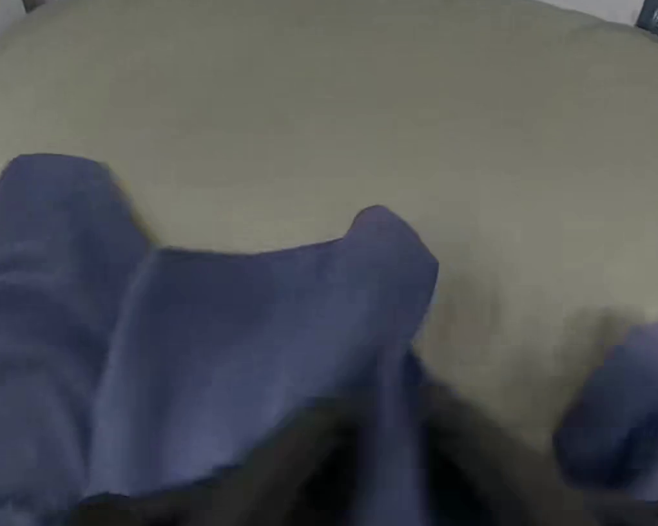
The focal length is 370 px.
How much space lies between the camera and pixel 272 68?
0.868ft

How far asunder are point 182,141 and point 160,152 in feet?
0.055

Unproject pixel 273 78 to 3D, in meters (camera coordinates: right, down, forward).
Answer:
(-0.047, -0.138, 0.256)

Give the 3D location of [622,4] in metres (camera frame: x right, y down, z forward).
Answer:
(0.561, -0.509, 0.430)

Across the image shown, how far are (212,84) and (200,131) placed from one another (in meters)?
0.061

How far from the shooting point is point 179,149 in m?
0.224

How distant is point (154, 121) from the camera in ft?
0.801

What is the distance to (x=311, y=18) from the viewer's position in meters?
0.315

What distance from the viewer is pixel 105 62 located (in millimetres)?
329

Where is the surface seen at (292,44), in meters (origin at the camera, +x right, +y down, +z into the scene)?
(-0.040, -0.191, 0.286)

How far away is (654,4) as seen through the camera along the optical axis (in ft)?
1.277

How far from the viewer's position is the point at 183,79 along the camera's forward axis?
27.3 cm

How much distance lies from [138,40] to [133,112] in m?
0.179

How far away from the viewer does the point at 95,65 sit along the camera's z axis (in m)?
0.329

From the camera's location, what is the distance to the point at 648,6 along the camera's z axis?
39.8 centimetres
